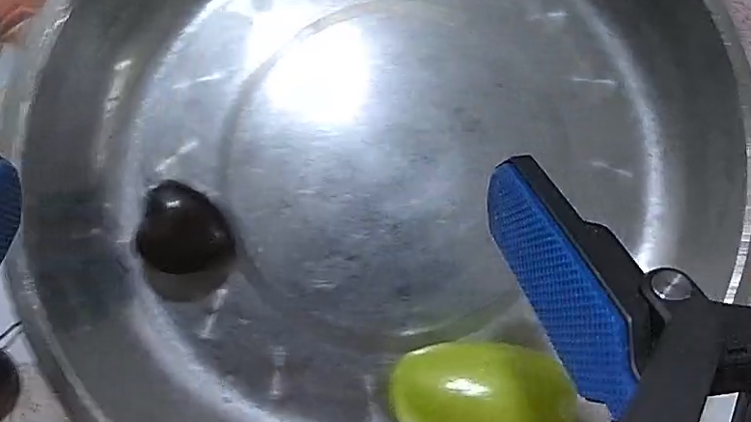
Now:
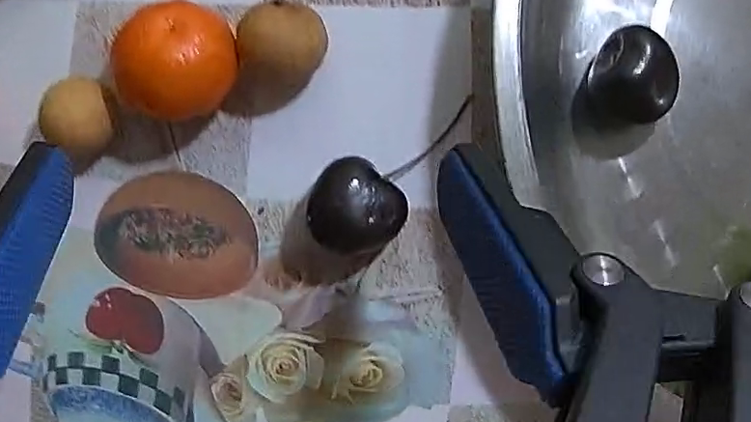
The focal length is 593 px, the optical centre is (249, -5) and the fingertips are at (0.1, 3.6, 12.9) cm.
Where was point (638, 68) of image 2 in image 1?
[160, 226]
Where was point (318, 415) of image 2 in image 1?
out of view
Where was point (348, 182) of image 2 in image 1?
out of view
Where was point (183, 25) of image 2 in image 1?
out of view
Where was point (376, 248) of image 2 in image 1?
[7, 397]
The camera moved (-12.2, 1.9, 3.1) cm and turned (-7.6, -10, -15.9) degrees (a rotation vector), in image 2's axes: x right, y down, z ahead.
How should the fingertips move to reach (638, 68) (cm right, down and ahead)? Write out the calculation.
Match in image 1: (160, 226)
Lens distortion: too large to triangulate
Depth by eye ≈ 14.1 cm
Right of the camera ≈ 11.0 cm
Down from the camera ≈ 2.0 cm
From the fingertips = (right, down, depth) − fingertips = (11.0, 2.0, 14.1) − (0.1, 3.6, 12.9) = (10.9, -1.6, 1.2) cm
Between the fingers? no
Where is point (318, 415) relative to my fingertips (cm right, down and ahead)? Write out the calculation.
Match in image 1: out of view, so can't triangulate
Depth by eye ≈ 14.5 cm
Right of the camera ≈ 2.1 cm
Down from the camera ≈ 12.6 cm
From the fingertips = (right, down, depth) − fingertips = (2.1, 12.6, 14.5) − (0.1, 3.6, 12.9) = (2.0, 9.0, 1.6) cm
Between the fingers? no
